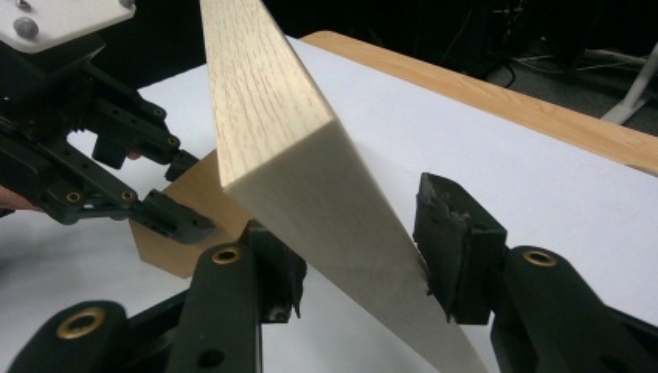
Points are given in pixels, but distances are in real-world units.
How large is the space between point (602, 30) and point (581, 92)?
354 mm

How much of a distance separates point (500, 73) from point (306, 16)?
979 millimetres

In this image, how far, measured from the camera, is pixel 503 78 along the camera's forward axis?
1580mm

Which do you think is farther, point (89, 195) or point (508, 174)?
point (508, 174)

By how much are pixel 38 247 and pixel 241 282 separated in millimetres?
328

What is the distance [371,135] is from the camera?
363 mm

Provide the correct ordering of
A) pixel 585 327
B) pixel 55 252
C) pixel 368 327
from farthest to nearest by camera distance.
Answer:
pixel 55 252 > pixel 368 327 > pixel 585 327

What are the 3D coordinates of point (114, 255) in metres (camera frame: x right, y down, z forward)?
(-0.177, 0.056, 0.277)

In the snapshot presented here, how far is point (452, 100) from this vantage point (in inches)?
15.78

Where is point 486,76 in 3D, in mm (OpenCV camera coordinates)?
(747, -519, 1575)

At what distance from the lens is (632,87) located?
4.182 ft

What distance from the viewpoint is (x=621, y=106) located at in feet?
4.324

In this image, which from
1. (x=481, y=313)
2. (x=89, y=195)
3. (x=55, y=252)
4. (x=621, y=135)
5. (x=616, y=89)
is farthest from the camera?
(x=616, y=89)

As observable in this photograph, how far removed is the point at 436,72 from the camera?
493 millimetres

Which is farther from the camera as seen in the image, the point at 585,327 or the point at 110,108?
the point at 110,108

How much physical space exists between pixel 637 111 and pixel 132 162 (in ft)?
5.764

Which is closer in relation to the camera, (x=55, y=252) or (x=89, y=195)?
(x=89, y=195)

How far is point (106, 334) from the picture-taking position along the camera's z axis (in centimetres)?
5.2

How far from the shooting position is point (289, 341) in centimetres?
21.2

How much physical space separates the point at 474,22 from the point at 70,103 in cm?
148.9

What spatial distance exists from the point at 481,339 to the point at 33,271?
0.342 m

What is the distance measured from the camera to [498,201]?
0.920ft

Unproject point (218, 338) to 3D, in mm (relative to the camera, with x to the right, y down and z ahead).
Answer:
(-16, 23, 50)
